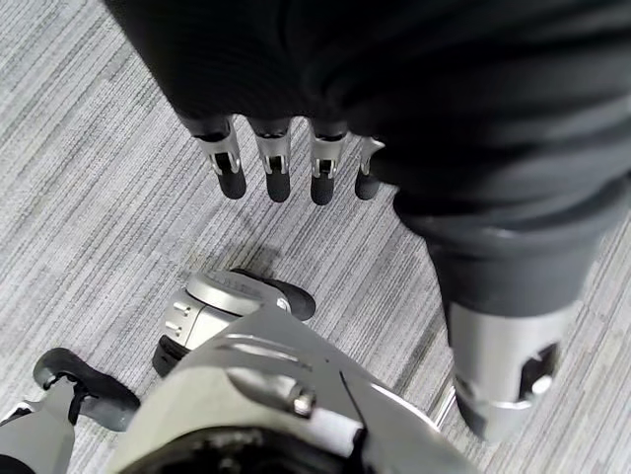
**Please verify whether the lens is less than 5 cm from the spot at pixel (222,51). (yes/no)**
no

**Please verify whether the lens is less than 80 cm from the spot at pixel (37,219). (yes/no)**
yes

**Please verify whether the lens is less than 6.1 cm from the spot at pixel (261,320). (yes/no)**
no

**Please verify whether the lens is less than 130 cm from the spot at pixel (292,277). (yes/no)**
yes

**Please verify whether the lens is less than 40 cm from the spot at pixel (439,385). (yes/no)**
no

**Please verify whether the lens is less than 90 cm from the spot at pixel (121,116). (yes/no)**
yes

